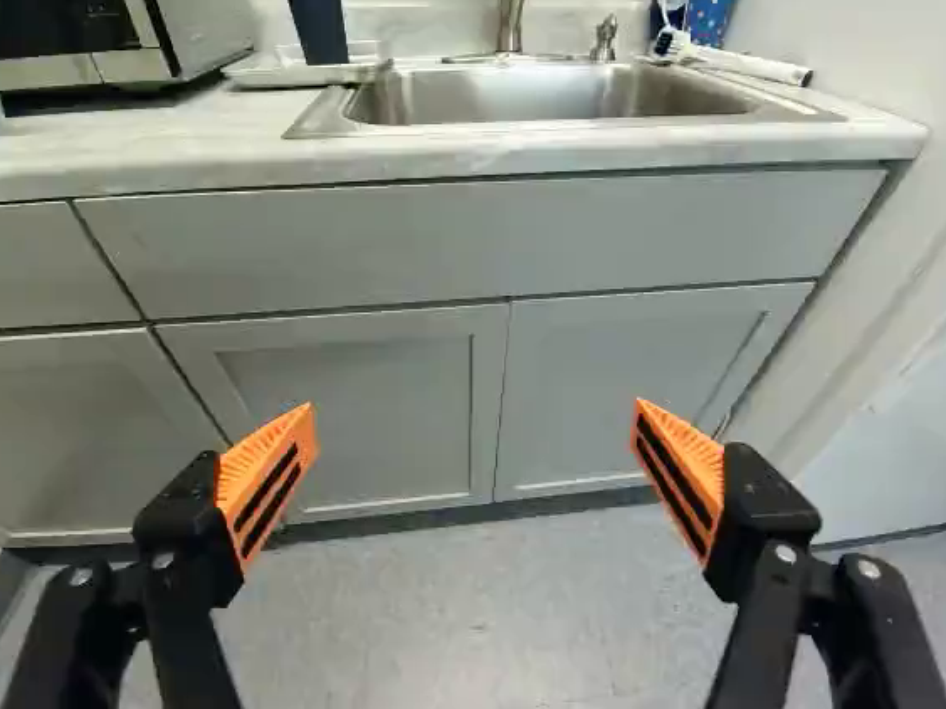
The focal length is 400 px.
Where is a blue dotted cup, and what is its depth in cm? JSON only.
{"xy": [714, 9], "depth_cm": 74.1}
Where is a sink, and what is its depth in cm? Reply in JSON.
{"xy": [523, 98], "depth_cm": 77.3}
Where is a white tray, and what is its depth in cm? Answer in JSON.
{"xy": [271, 73], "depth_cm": 56.8}
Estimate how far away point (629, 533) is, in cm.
89.8
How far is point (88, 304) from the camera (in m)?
0.464
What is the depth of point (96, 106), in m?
0.515
